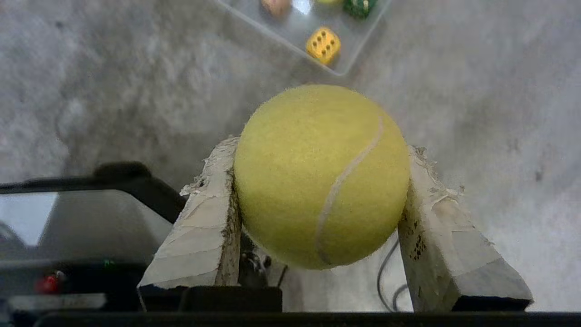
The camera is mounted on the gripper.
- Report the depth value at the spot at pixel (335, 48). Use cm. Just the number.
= 51.6
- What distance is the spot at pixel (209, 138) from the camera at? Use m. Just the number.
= 0.594
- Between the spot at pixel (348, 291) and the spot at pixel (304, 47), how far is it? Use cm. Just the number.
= 54.0
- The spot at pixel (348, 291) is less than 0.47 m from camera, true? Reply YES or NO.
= NO
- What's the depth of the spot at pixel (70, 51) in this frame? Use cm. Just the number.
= 57.5
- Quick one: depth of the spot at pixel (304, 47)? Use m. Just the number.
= 0.563
